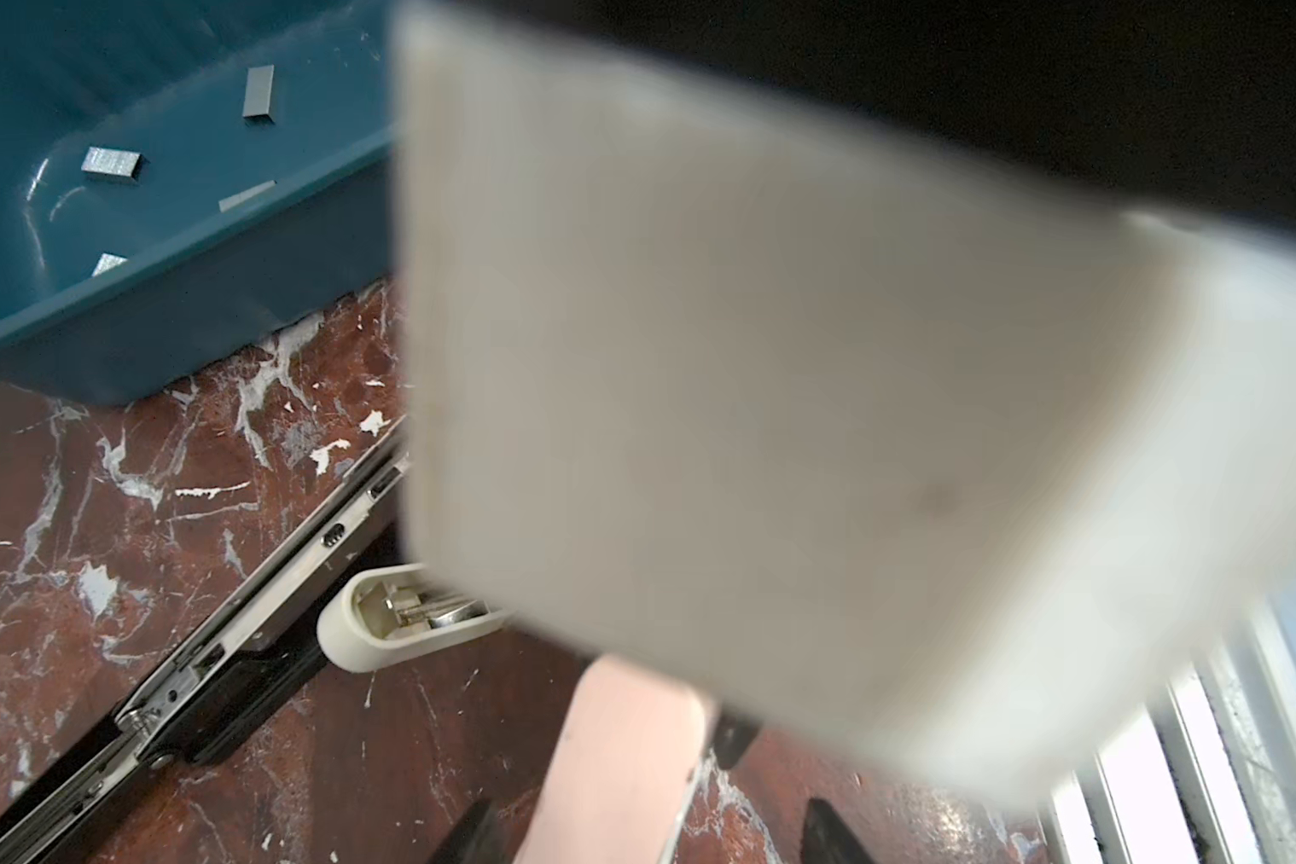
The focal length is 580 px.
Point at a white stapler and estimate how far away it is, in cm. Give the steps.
Location: (385, 621)
Edges: (391, 566), (419, 656)
Size in pixels = sqrt((419 - 391)**2 + (656 - 566)**2) = 94 px
Physical size ~ 2.5 cm
Depth = focal length * physical size / size in pixels = 580 * 2.5 / 94 = 15.4 cm
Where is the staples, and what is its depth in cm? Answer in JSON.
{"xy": [113, 165], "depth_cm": 26.7}
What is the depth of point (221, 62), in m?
0.28
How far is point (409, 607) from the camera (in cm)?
16.4
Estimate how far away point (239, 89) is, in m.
0.28
